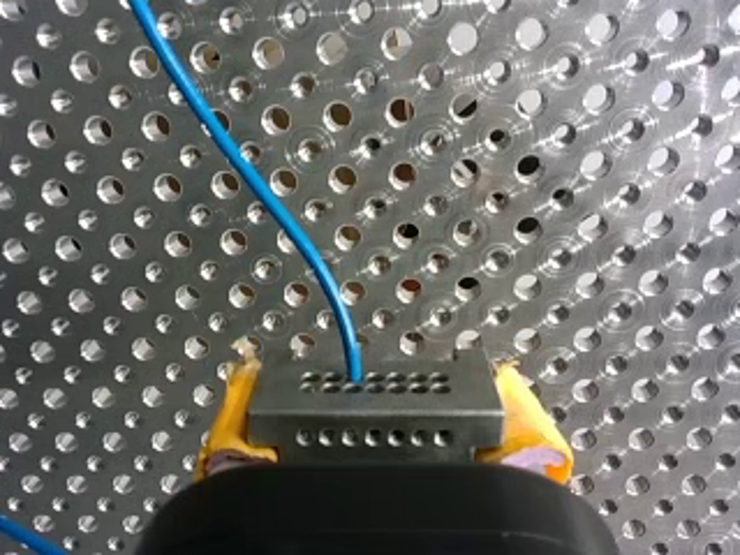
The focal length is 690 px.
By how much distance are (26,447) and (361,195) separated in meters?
0.174

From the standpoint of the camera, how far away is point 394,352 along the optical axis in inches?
9.83

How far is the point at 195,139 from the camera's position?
0.230 m

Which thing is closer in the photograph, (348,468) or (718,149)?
(348,468)

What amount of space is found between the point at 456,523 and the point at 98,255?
20.6 centimetres

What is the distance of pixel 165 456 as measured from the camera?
274 millimetres

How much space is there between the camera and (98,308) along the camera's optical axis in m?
0.255

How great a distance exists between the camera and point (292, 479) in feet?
0.266

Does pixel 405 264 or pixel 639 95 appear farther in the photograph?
pixel 405 264

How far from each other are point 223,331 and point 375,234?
0.068 m

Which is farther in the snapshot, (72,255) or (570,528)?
(72,255)

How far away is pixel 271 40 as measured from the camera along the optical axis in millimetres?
218

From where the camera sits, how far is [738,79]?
0.209 metres

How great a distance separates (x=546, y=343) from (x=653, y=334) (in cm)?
3.5

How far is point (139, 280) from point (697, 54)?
195mm

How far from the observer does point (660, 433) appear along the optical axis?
0.251 m

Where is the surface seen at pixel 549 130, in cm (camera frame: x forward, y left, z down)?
(21.9, -5.6, -4.6)

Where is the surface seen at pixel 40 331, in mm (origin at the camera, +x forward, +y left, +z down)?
(260, 123, 20)

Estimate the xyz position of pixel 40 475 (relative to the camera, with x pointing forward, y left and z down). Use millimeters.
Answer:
(284, 135, 81)

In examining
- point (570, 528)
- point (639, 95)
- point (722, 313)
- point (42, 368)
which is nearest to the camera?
point (570, 528)

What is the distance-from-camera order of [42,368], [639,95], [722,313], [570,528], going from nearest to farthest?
[570,528] → [639,95] → [722,313] → [42,368]

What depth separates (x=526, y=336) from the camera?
0.243 metres

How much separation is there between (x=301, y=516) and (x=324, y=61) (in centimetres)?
17.0
